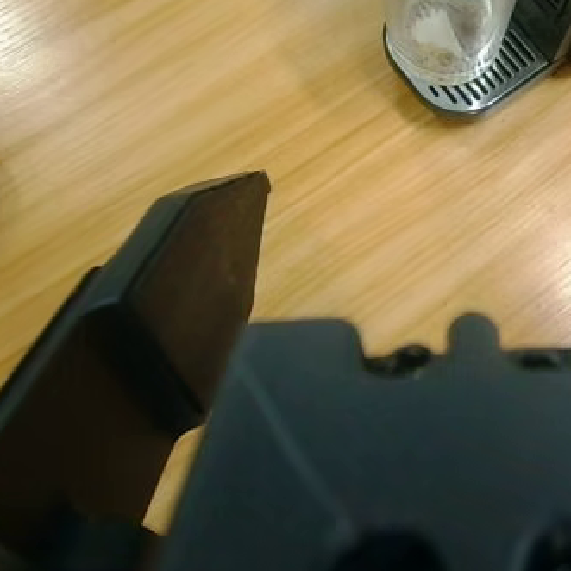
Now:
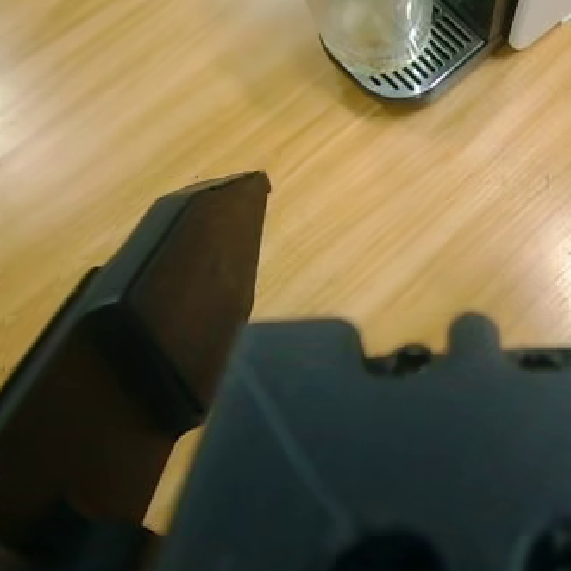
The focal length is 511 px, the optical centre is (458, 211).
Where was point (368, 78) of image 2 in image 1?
[427, 87]
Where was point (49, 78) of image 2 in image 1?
[105, 49]
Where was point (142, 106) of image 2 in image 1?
[196, 88]
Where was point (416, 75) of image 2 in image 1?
[476, 90]
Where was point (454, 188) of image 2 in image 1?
[500, 208]
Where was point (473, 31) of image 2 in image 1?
[538, 51]
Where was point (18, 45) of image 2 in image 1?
[76, 11]
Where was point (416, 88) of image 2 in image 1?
[474, 104]
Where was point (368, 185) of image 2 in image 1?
[414, 195]
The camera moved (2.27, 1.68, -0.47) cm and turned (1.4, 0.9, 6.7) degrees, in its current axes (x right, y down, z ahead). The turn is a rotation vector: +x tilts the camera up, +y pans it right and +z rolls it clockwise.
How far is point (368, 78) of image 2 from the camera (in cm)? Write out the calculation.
Same point in image 1: (427, 87)
Lens distortion: small
Without the rotation = (427, 87) rotated by (-1.4, -0.9, -6.7) degrees = (406, 105)
Shift in x = 406 - 368 = 38 px
Pixels from centre = 406 - 458 = -52 px
Depth = (focal length · move right - pixels from centre · move ahead) / shift = (511 · 2.27 - (-52) · (-0.47)) / 38 = (1159.97 - 24.44) / 38 = 1135.53 / 38 = 29.9 cm
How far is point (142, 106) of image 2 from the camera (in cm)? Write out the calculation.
Same point in image 1: (196, 88)
Lens distortion: small
Without the rotation = (196, 88) rotated by (-1.4, -0.9, -6.7) degrees = (175, 132)
Shift in x = 175 - 142 = 33 px
Pixels from centre = 175 - 458 = -283 px
Depth = (focal length · move right - pixels from centre · move ahead) / shift = (511 · 2.27 - (-283) · (-0.47)) / 33 = (1159.97 - 133.01) / 33 = 1026.96 / 33 = 31.1 cm
